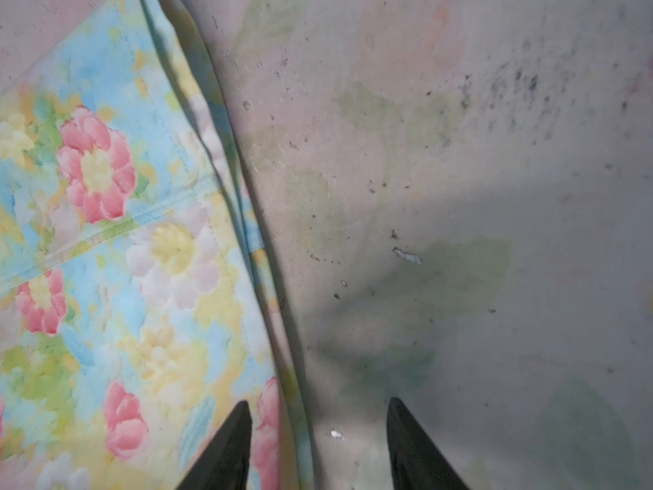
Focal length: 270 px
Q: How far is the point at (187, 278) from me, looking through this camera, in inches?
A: 5.0 in
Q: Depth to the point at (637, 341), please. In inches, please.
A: 3.8 in
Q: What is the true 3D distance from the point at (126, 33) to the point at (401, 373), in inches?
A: 7.3 in
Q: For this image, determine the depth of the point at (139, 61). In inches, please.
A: 4.9 in
